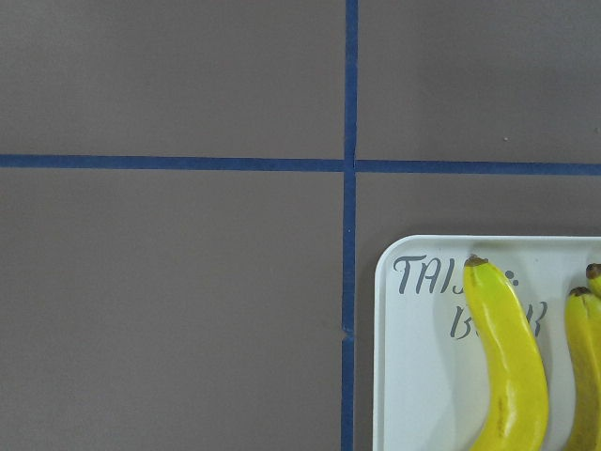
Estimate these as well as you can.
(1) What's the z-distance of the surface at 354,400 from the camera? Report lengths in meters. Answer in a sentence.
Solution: The distance from the camera to the surface at 354,400 comes out to 0.35 m.
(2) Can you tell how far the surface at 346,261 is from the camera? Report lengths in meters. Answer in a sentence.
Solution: Relative to the camera, the surface at 346,261 sits at a depth of 0.35 m.
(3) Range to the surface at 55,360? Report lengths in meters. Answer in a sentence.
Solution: From the viewpoint of this photo, the surface at 55,360 is 0.34 m away.
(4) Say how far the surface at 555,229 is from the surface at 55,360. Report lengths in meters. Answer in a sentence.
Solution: The direct distance between the surface at 555,229 and the surface at 55,360 works out to 0.42 m.
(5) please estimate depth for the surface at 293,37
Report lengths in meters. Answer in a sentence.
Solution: The surface at 293,37 lies at roughly 0.34 m from the camera.
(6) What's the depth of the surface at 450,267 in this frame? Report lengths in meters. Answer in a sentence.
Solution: The surface at 450,267 is at a depth of 0.35 m.
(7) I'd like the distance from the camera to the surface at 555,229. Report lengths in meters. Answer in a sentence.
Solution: The z-distance from the camera to the surface at 555,229 is 0.36 m.
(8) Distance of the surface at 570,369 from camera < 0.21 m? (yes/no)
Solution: No
